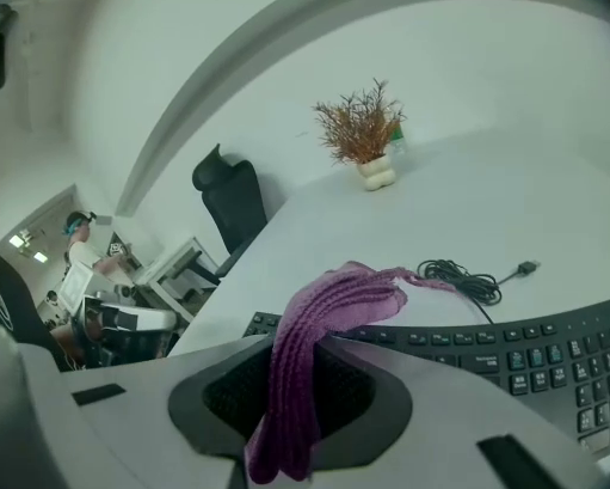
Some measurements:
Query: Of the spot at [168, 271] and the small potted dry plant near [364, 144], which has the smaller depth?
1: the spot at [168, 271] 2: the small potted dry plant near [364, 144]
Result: 2
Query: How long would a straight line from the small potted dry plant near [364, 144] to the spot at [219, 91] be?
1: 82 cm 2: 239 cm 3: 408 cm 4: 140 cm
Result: 1
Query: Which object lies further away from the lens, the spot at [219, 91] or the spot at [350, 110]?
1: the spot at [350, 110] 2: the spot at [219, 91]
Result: 2
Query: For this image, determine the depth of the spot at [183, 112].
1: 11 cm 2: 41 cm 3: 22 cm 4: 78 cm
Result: 4
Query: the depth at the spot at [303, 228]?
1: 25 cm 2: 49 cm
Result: 2
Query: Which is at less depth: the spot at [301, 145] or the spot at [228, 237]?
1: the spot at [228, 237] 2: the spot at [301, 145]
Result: 2
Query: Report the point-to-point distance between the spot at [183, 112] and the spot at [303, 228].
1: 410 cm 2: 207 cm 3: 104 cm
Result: 3
